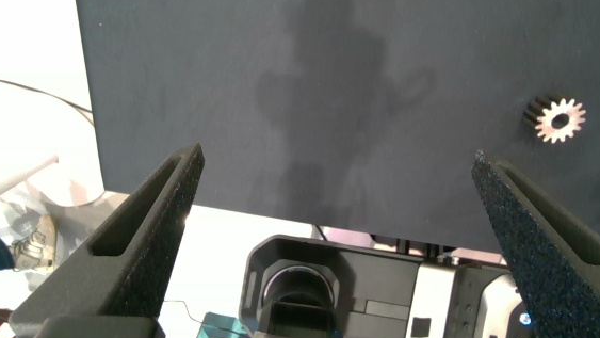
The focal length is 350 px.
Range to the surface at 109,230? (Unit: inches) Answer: Approx. 3.3 inches
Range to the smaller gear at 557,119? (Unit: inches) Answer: Approx. 12.4 inches
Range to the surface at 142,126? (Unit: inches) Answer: Approx. 14.4 inches
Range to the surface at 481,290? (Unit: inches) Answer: Approx. 19.3 inches
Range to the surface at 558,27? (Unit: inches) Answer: Approx. 11.6 inches
